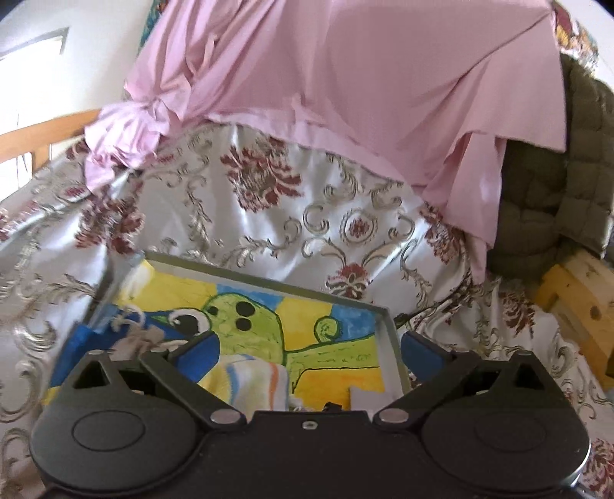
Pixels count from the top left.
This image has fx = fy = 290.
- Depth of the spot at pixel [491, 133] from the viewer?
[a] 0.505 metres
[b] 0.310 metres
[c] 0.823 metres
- a
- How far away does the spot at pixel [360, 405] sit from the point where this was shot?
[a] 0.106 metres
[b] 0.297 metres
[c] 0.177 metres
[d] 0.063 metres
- b
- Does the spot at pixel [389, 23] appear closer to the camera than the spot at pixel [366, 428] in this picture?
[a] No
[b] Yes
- a
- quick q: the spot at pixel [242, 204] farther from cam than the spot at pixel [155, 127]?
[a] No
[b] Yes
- a
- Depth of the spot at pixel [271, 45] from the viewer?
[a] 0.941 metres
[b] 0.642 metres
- b
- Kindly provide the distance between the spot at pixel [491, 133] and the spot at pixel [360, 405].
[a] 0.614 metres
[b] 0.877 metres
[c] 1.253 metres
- a
